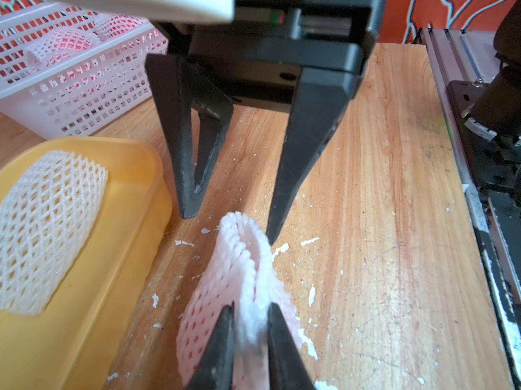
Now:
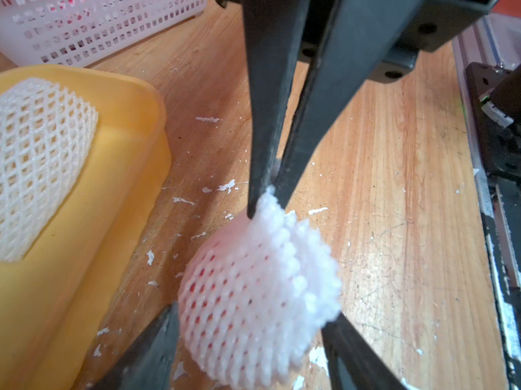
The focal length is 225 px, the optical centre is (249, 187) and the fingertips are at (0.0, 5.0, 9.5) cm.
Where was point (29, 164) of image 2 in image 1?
[49, 225]
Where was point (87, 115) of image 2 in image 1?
[97, 175]
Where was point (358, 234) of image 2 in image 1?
[350, 261]
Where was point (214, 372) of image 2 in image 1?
out of view
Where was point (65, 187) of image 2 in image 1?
[79, 241]
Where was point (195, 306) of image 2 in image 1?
[189, 343]
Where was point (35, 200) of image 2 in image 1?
[54, 256]
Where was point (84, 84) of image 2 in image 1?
[94, 149]
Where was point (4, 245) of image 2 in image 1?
[28, 299]
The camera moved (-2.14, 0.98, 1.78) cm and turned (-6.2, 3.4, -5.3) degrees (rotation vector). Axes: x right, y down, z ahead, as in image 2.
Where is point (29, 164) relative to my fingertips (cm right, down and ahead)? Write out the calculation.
Match in image 1: (49, 225)
Lens distortion: small, but non-square pixels can throw off triangulation
Estimated depth ≈ 16.6 cm
Right of the camera = (x − centre x) × depth / focal length = (29 − 249) × 16.6 / 225 = -16.2 cm
Down from the camera = (y − centre y) × depth / focal length = (164 − 187) × 16.6 / 225 = -1.7 cm
Offset = (right, down, depth) − fingertips = (-16.2, -1.7, 16.6) − (0.0, 5.0, 9.5) = (-16.2, -6.7, 7.1) cm
Between the fingers? no
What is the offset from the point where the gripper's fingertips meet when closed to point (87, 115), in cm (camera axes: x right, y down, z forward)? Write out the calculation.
Match in image 1: (97, 175)
Lens distortion: small, but non-square pixels can throw off triangulation
Estimated depth ≈ 20.1 cm
Right of the camera ≈ -14.6 cm
Down from the camera ≈ -6.1 cm
Offset = (right, down, depth) − fingertips = (-14.6, -6.1, 20.1) − (0.0, 5.0, 9.5) = (-14.6, -11.1, 10.6) cm
Between the fingers? no
